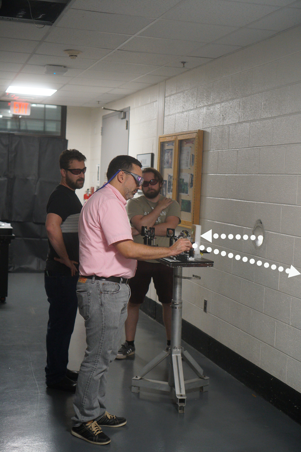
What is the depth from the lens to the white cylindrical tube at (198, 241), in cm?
306.1
